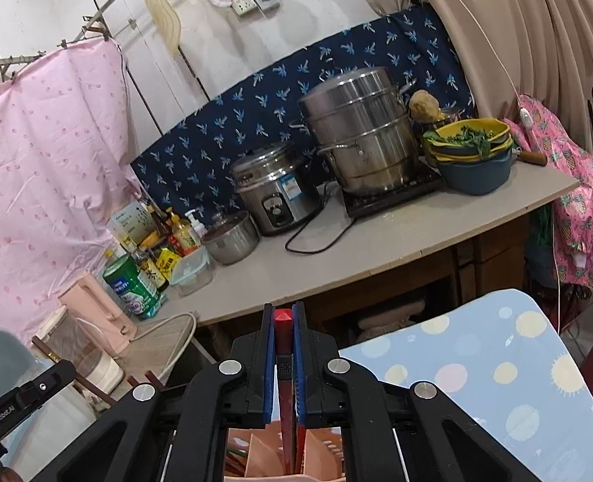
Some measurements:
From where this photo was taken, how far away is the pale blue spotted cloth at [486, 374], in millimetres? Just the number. 279
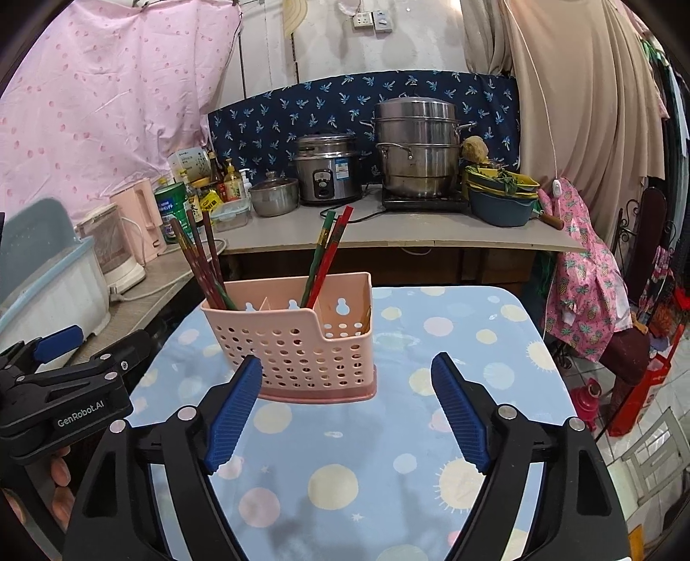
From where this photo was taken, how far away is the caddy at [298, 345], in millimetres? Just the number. 268
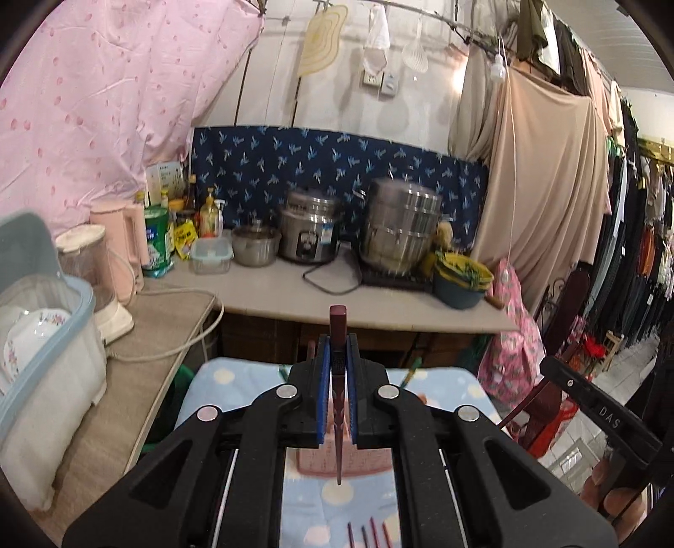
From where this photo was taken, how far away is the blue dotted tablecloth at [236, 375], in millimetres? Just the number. 498
